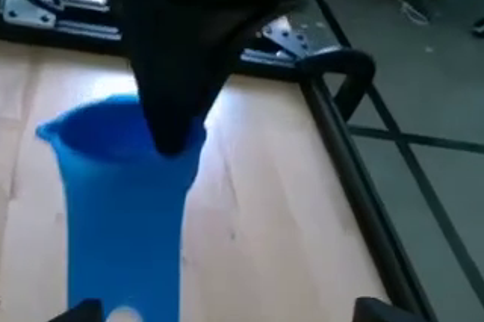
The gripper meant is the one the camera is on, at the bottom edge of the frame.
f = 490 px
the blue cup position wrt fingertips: 29 millimetres to the left / 15 millimetres up / 60 millimetres forward
